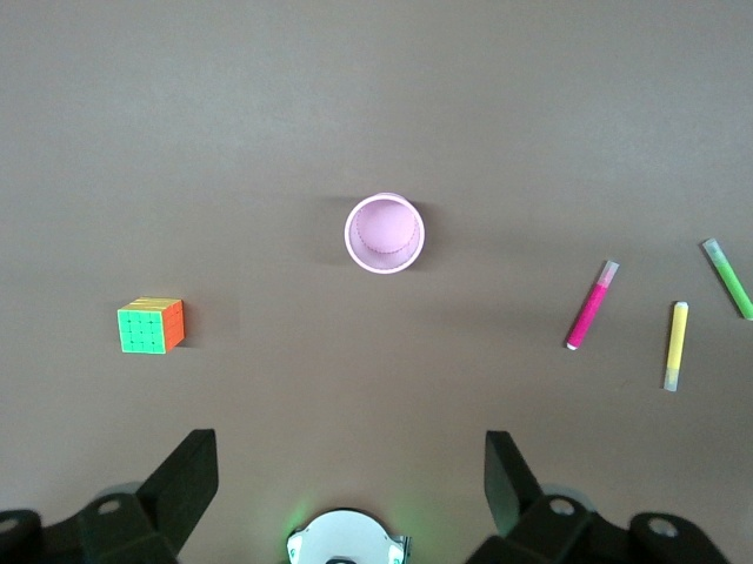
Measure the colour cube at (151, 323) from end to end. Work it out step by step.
True size ≈ 7.7 cm
Endpoints: (151, 297), (151, 353)
Size in the image = 353 - 297 = 56 px
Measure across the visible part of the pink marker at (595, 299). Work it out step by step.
True size ≈ 13.0 cm
Endpoints: (571, 348), (613, 263)
Size in the image = sqrt((613 - 571)^2 + (348 - 263)^2) = 95 px
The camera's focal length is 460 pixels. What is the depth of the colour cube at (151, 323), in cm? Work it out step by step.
Depth = focal length * true size / size in the image = 460 * 7.7 / 56 = 63.2 cm
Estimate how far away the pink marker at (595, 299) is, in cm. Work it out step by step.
Depth = focal length * true size / size in the image = 460 * 13.0 / 95 = 62.9 cm
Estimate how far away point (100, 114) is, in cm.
58.3
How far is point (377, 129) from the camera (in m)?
0.578
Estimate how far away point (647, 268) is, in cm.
61.3
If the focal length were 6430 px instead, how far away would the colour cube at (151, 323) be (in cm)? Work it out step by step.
Depth = focal length * true size / size in the image = 6430 * 7.7 / 56 = 884.1 cm
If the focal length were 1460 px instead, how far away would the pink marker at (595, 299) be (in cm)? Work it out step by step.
Depth = focal length * true size / size in the image = 1460 * 13.0 / 95 = 199.8 cm
